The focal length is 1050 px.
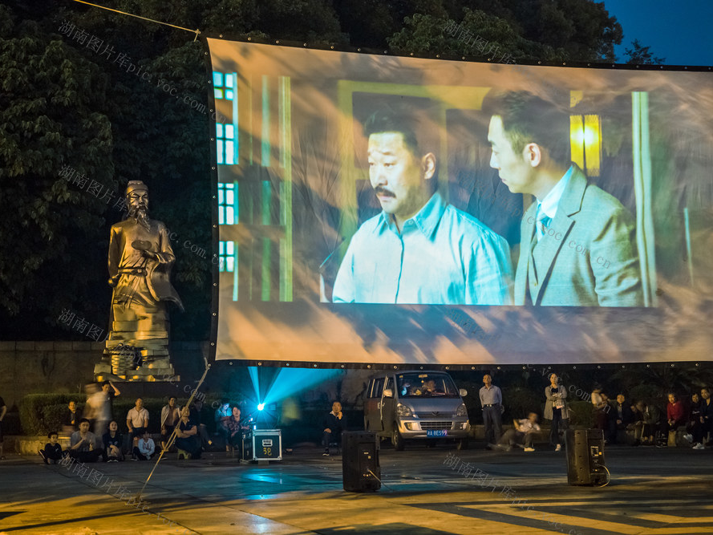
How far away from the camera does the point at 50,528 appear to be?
33.5 ft

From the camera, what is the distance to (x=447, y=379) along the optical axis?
75.8 ft

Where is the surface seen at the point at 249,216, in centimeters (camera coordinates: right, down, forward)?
(-145, -70, 1424)

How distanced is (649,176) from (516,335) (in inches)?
124

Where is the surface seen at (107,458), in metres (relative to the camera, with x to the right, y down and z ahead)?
(-4.80, 3.67, 20.16)

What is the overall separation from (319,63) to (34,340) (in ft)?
59.6

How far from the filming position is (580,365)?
594 inches

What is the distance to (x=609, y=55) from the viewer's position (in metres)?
47.7

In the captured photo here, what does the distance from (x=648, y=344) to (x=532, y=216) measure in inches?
99.0

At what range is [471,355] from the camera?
14.8 m

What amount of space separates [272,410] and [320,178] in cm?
1108

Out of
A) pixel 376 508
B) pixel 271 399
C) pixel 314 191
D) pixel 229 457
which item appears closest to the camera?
pixel 376 508

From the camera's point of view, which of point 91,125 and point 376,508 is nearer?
point 376,508

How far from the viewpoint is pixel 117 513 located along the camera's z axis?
1132 cm

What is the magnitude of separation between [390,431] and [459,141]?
9324mm

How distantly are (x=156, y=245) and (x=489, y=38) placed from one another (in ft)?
46.3

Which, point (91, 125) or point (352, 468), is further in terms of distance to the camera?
point (91, 125)

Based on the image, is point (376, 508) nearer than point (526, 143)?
Yes

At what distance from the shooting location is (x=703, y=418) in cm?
2285

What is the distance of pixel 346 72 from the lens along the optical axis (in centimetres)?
1480

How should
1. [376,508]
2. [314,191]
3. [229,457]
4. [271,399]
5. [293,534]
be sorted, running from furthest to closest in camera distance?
[271,399]
[229,457]
[314,191]
[376,508]
[293,534]

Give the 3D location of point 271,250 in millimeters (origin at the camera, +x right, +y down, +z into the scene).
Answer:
(-1158, -230, 14283)

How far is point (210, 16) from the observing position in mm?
32197
